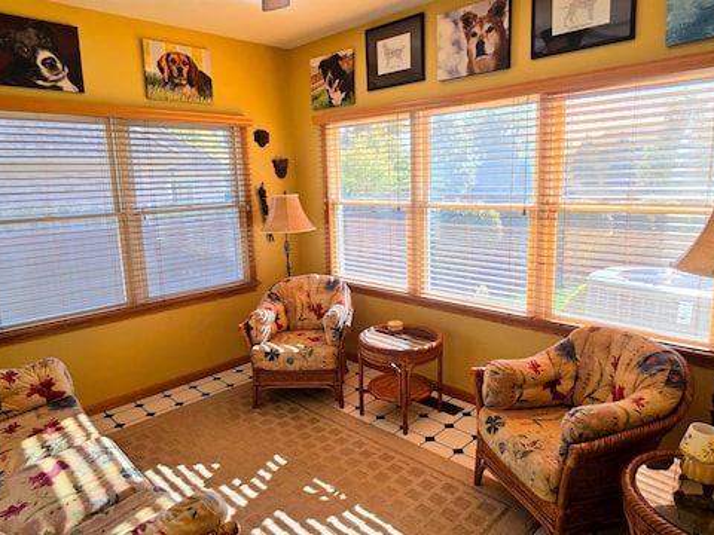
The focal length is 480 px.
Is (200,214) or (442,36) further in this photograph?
(200,214)

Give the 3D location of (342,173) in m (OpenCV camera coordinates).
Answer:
(-0.12, -0.81, 4.09)

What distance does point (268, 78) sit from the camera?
4181 millimetres

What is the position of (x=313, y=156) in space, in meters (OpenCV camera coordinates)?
(-0.39, -0.99, 4.27)

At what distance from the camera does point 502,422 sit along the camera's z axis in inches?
86.8

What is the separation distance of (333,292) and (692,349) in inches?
93.5

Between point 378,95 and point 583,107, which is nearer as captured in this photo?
point 583,107

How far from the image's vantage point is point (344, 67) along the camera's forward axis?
3804mm

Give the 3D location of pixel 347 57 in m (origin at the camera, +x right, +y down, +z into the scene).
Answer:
(-0.07, -1.66, 3.76)

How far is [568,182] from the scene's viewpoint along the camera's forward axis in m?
2.71

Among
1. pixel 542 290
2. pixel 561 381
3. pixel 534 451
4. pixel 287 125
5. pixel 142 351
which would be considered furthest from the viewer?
pixel 287 125

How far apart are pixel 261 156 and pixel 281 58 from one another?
2.97 ft

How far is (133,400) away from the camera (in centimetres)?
356

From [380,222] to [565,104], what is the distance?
1.65 metres

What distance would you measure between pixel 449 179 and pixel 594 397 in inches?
66.4

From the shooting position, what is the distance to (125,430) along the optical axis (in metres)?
3.15

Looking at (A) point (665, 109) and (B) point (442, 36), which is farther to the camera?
(B) point (442, 36)

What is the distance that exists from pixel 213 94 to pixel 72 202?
136 cm

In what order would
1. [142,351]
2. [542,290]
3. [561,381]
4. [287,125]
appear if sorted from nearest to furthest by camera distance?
[561,381] → [542,290] → [142,351] → [287,125]

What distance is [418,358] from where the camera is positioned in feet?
9.62

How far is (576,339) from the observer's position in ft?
7.89

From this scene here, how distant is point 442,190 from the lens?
336 centimetres

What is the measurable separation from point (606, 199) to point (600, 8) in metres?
0.99
